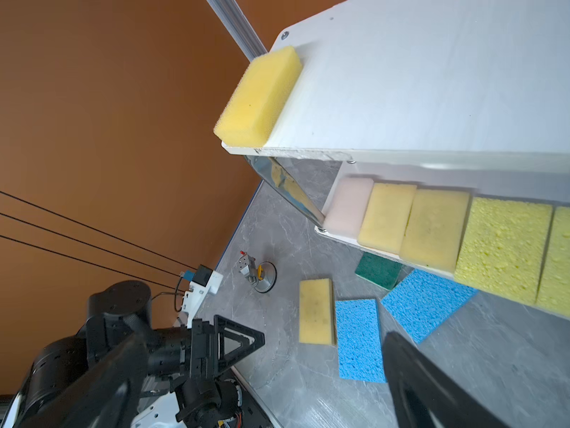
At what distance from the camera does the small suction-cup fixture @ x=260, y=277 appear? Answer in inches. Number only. 23.4
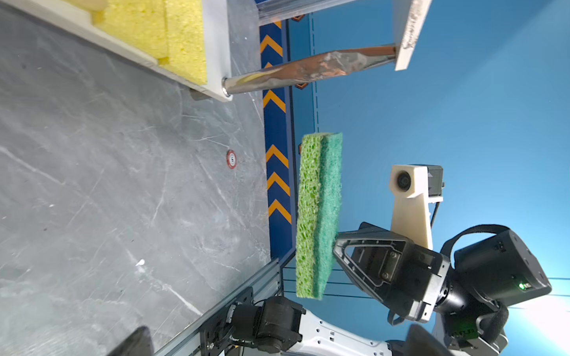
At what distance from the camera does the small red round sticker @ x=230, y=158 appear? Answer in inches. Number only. 23.2
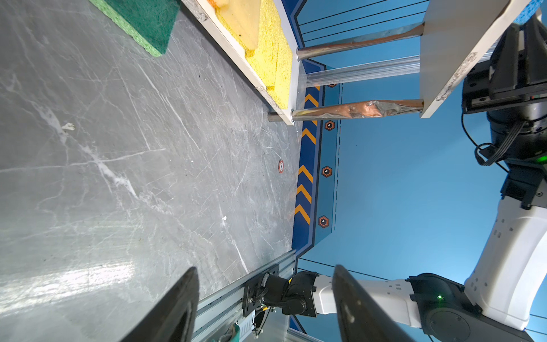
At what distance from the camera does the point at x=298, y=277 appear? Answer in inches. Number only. 18.7
